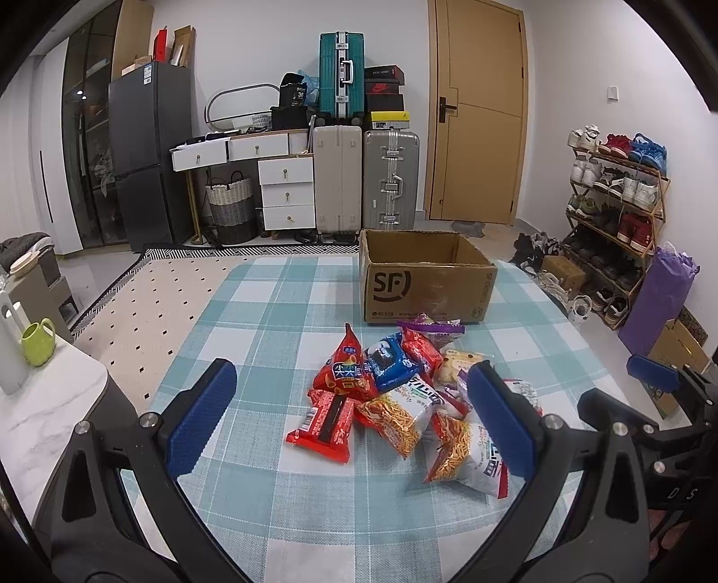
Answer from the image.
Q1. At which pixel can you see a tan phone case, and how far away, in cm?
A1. Not found

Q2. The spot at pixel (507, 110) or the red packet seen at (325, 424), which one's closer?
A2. The red packet seen at (325, 424)

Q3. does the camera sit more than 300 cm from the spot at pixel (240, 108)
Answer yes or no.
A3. No

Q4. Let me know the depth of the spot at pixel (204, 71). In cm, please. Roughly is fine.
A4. 173 cm

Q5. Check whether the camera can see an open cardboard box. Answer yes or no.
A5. Yes

